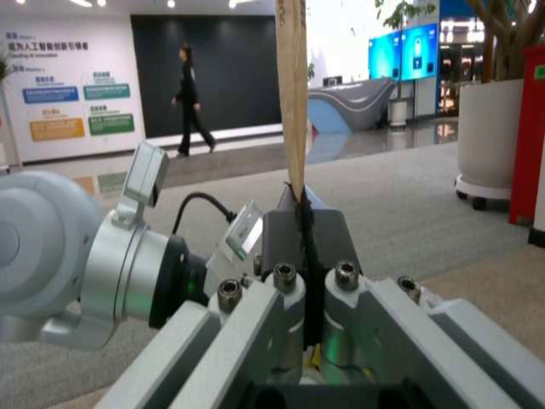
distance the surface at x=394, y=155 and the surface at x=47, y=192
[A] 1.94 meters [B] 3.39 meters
B
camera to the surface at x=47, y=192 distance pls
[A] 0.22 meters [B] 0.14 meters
A
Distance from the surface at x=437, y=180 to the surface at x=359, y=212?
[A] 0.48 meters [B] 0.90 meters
B
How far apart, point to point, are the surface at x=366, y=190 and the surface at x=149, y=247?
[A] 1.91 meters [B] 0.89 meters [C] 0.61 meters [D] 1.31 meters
A
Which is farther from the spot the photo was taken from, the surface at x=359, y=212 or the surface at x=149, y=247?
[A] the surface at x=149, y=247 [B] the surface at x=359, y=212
B
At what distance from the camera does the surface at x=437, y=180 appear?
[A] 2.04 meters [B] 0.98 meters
A
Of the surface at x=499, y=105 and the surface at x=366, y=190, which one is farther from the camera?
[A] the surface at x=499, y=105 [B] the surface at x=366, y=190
B
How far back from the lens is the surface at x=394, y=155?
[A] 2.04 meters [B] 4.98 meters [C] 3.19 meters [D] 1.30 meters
C
